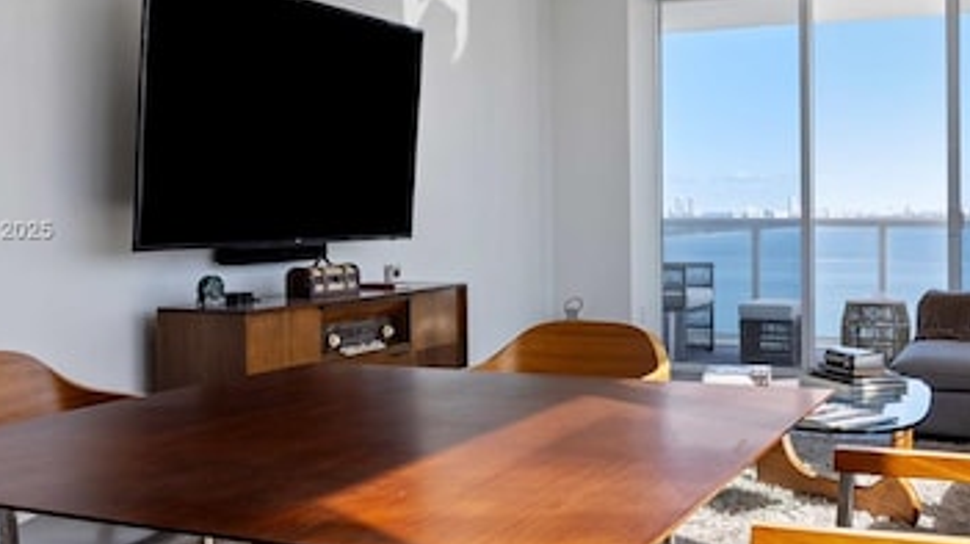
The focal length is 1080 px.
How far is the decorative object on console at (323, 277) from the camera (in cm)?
430.1
